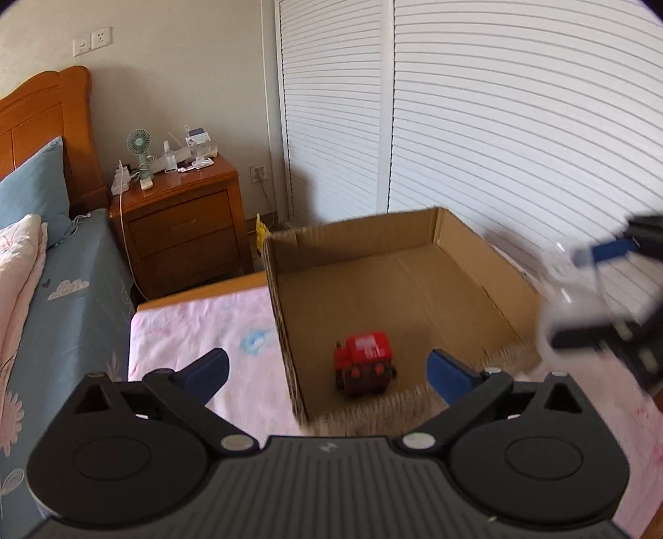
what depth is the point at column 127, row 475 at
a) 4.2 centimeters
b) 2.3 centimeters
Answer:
a) 4.2 centimeters
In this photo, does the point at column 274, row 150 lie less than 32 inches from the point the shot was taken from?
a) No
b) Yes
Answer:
a) No
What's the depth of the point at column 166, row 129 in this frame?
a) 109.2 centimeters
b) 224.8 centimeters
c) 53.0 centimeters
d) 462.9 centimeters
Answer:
a) 109.2 centimeters
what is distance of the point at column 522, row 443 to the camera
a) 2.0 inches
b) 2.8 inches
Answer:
a) 2.0 inches
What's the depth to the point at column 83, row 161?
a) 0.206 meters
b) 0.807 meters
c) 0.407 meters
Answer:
b) 0.807 meters
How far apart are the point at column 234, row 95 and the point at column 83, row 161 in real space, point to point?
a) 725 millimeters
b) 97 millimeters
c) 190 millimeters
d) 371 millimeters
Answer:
a) 725 millimeters
